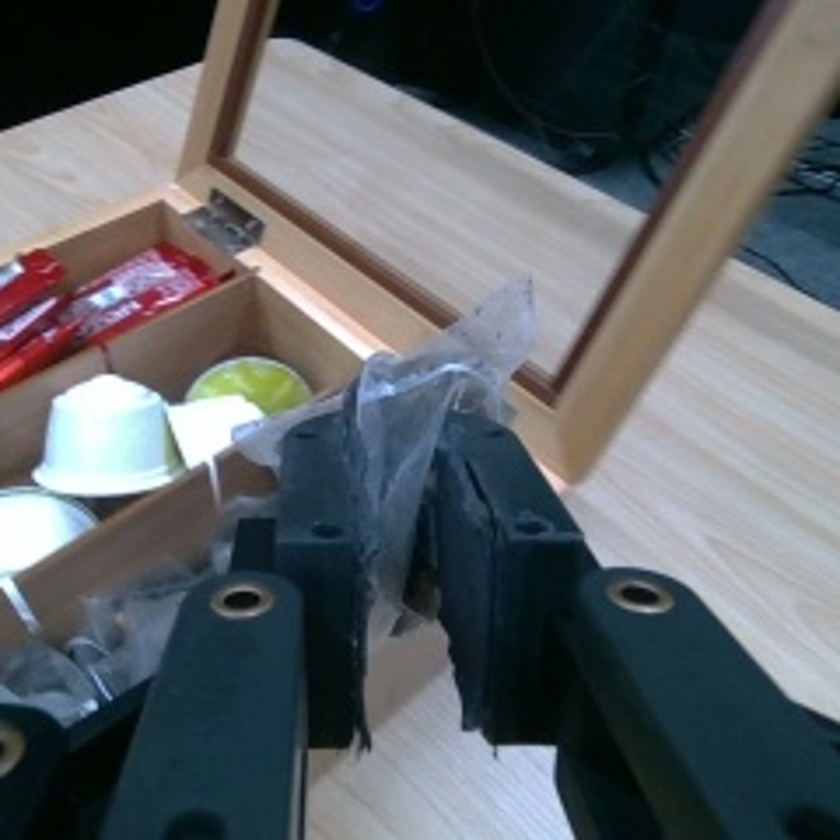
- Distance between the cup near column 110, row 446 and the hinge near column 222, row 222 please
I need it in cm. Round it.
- 12 centimetres
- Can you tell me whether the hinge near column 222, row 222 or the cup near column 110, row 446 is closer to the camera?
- the cup
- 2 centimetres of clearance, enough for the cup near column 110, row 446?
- no
